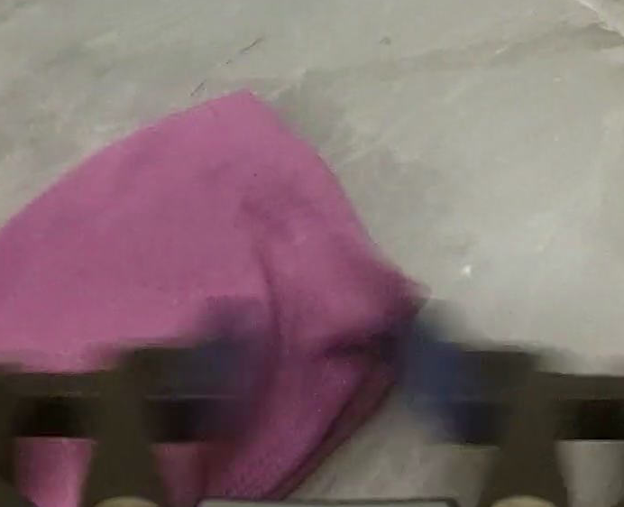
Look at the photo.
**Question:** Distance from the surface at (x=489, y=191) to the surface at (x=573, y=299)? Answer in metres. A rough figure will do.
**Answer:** 0.04

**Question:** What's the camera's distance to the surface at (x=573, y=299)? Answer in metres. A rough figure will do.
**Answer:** 0.17

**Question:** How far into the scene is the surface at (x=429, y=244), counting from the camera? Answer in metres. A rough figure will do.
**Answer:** 0.19

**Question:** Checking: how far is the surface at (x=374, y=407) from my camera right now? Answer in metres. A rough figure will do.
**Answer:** 0.15

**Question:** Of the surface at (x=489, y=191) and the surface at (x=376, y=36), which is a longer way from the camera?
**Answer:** surface at (x=376, y=36)

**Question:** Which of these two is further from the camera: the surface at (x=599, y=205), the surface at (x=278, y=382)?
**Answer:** surface at (x=599, y=205)

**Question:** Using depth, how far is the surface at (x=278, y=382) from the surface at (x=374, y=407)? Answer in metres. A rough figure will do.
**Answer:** 0.02

